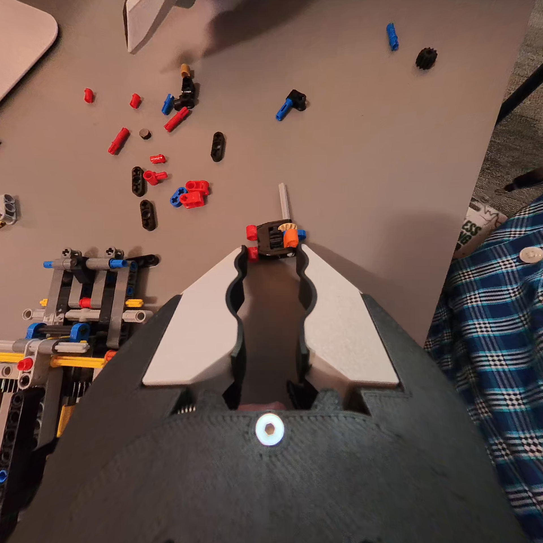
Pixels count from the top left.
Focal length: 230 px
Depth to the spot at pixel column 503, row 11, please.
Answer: 18.4 cm
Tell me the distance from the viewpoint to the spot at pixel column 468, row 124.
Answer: 16.6 cm
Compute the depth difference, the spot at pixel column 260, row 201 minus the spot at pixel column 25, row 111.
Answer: -3.2 cm
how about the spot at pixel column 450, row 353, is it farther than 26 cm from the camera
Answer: Nope
